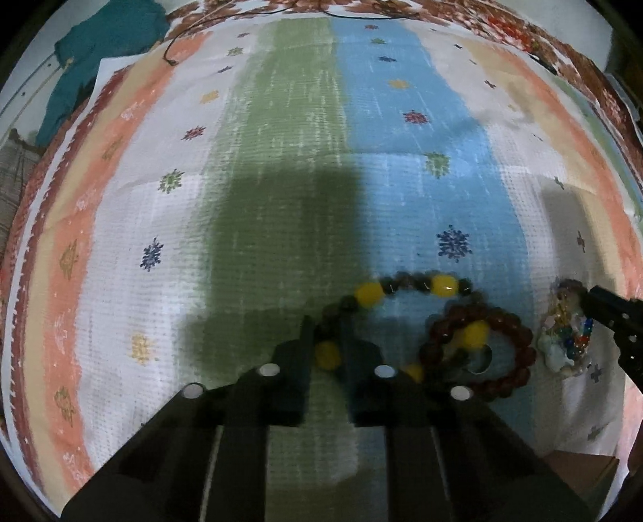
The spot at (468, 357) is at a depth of 0.109 metres.
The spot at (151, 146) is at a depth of 0.171 metres.
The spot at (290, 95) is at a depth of 0.181 metres.
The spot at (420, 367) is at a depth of 0.109 metres.
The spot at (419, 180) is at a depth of 0.144 metres.
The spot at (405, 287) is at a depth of 0.123 metres.
